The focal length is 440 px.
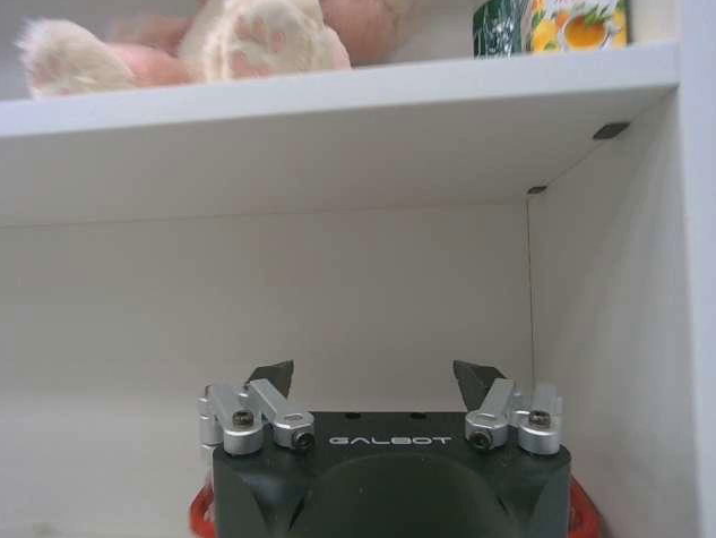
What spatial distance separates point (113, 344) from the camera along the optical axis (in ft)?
1.497

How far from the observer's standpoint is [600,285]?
25.6 cm

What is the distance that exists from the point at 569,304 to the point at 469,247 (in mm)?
125

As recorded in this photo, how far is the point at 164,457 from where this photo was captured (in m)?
0.444

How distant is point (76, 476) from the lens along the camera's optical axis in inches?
17.94

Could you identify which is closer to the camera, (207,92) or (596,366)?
(207,92)

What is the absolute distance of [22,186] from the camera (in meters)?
0.308

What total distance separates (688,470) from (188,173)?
0.990 ft

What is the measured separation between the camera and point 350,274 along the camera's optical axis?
0.429 meters

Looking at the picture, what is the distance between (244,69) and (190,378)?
32.9cm

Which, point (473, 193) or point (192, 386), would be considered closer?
point (473, 193)

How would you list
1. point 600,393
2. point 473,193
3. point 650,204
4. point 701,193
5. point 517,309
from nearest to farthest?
point 701,193 < point 650,204 < point 600,393 < point 473,193 < point 517,309

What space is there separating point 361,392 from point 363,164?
23.4 centimetres

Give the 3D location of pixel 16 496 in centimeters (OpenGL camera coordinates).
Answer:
(-36.3, -24.2, -46.3)

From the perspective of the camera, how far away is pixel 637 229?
0.690ft

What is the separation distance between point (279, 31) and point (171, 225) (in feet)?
0.972

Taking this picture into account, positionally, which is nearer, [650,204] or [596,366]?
[650,204]

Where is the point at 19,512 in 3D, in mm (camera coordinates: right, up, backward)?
(-358, -258, -461)

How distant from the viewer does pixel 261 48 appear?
21.4 cm

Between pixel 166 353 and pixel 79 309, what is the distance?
0.109m

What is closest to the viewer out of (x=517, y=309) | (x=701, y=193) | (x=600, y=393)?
(x=701, y=193)

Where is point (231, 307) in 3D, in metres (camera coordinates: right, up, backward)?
(-0.127, -0.039, -0.442)

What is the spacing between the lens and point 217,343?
442 millimetres
